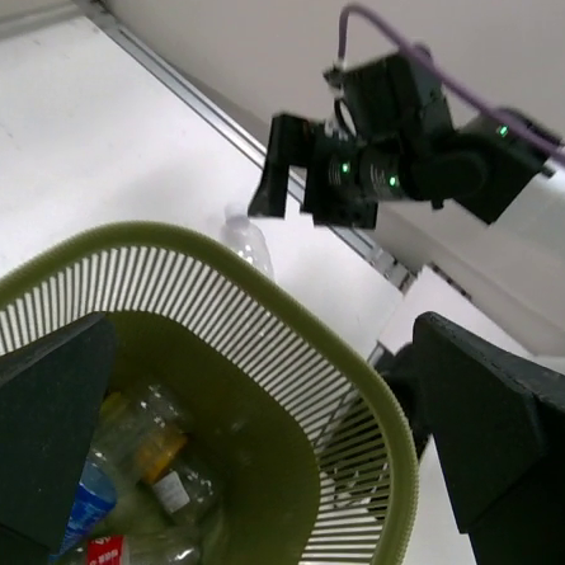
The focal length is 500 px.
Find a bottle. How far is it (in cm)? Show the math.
Position in the image: (174, 546)
Edge pixels: (79, 546), (198, 546)
Span in the image = 198 - 79 = 119 px
True span ~ 10.5 cm
Distance = focal length * true span / span in the image = 500 * 10.5 / 119 = 44.1 cm
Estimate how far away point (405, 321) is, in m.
0.741
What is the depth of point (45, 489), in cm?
10.7
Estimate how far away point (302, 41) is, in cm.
73.8
